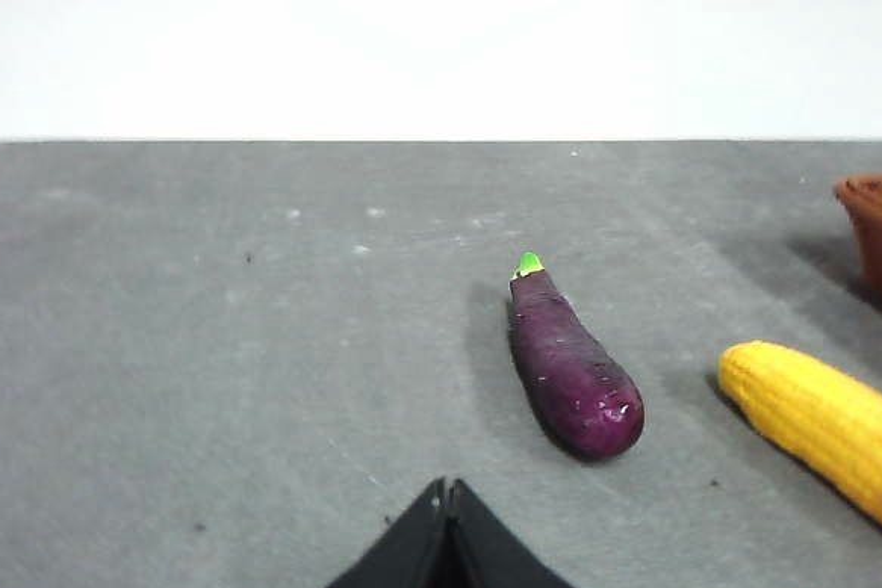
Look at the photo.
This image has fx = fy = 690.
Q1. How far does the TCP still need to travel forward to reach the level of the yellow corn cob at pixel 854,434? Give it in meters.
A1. 0.147 m

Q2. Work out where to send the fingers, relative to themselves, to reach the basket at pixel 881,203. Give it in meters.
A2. right by 0.276 m, up by 0.014 m, forward by 0.332 m

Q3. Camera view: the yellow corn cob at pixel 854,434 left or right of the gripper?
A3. right

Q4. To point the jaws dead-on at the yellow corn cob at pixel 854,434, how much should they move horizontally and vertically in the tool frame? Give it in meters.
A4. right by 0.171 m, down by 0.058 m

